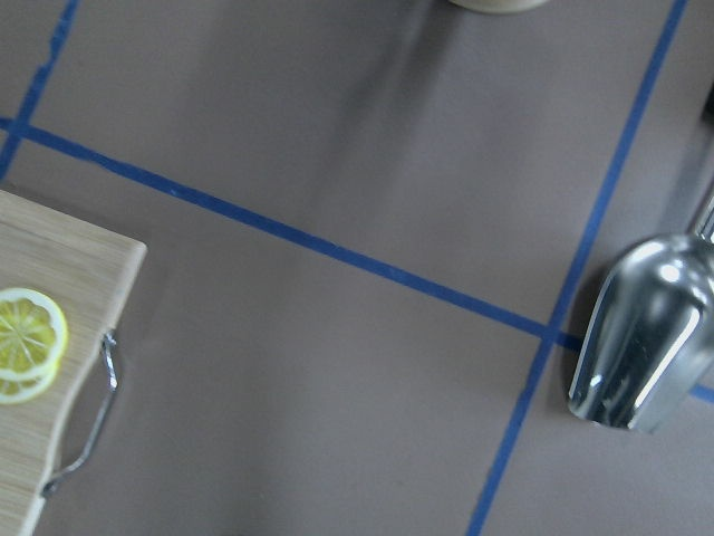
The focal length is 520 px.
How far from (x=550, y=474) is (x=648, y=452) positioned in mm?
76

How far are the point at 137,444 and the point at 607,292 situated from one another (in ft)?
1.101

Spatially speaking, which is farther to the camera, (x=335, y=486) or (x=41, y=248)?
(x=335, y=486)

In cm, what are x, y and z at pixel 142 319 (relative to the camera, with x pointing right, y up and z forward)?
(-14.7, -3.7, 35.2)

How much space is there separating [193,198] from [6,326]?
5.54 inches

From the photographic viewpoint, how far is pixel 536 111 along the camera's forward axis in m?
0.374

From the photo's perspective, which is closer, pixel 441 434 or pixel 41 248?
pixel 41 248

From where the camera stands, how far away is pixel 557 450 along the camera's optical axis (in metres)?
0.375

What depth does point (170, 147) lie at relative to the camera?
0.354m

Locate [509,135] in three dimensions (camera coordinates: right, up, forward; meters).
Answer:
(0.109, 0.094, 0.373)

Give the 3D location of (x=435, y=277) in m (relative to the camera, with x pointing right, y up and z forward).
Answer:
(0.055, -0.008, 0.368)

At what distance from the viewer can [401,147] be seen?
0.367 meters

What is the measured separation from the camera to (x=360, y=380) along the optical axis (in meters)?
0.364

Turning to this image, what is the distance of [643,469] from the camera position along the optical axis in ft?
1.246

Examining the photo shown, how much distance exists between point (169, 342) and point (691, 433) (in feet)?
1.265

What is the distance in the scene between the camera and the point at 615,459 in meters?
0.378

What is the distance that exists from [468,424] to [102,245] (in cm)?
27.9

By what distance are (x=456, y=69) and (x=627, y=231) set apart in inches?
6.78

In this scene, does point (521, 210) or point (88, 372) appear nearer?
point (88, 372)

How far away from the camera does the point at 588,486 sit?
14.81 inches

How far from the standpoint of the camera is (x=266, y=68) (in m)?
0.360
